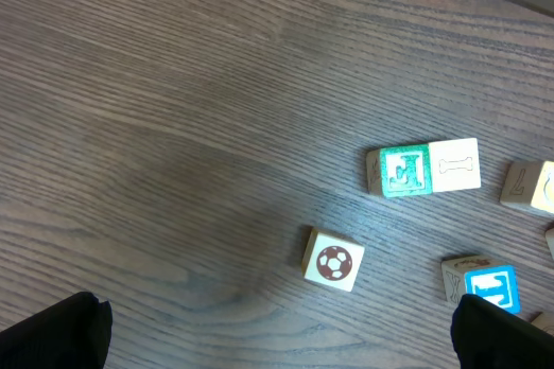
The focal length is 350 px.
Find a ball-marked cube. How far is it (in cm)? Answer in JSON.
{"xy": [332, 259], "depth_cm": 21.1}
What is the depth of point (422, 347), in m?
0.242
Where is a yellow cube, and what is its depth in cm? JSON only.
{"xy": [547, 186], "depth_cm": 20.8}
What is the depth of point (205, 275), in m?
0.243
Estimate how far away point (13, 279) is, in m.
0.244
